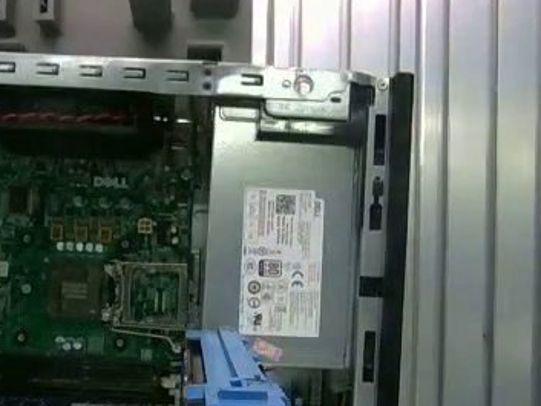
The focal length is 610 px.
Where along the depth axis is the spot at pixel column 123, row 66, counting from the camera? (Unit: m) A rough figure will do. About 0.31 meters from the camera.
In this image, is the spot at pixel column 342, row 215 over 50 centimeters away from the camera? no
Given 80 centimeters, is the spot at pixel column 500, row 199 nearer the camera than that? yes
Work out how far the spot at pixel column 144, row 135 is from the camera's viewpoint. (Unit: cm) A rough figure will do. That's 37 centimeters.
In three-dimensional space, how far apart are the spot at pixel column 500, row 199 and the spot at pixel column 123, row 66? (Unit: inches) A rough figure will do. Approximately 13 inches.
